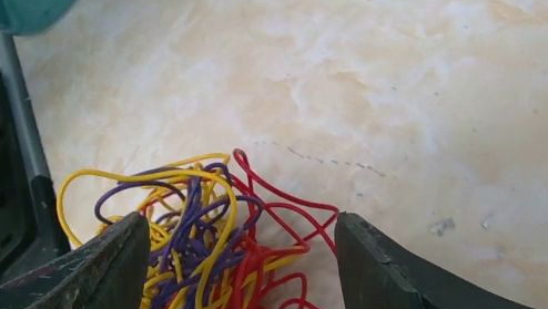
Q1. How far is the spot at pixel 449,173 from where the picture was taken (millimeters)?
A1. 183 mm

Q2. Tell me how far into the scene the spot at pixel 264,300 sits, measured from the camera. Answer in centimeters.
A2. 19.9 cm

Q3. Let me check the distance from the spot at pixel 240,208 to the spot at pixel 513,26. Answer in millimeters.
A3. 137 mm

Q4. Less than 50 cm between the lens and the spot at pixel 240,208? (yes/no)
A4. Yes

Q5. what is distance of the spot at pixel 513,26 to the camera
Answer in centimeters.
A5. 19.3 cm

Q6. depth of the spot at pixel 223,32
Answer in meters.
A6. 0.281 m

